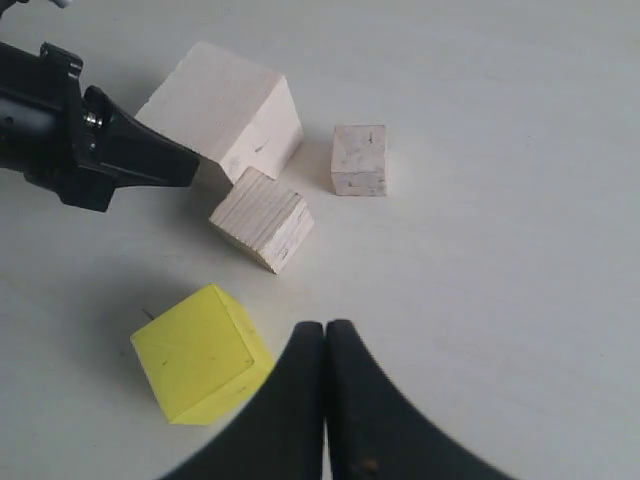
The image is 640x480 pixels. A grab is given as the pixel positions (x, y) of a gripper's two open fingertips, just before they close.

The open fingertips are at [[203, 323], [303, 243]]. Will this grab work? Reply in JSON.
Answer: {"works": false, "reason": "finger_hits_object"}

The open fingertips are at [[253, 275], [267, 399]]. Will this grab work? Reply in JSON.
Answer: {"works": false, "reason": "slips"}

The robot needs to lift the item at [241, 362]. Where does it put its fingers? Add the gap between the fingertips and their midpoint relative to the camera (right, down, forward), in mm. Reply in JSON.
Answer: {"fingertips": [[153, 396], [262, 313]], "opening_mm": 87, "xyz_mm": [-72, 89, 326]}

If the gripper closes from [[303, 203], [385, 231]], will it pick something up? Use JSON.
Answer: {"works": false, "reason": "misses"}

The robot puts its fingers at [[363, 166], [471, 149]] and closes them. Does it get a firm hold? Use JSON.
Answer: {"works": false, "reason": "finger_hits_object"}

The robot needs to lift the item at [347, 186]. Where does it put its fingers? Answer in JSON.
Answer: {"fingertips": [[324, 170], [402, 167]]}

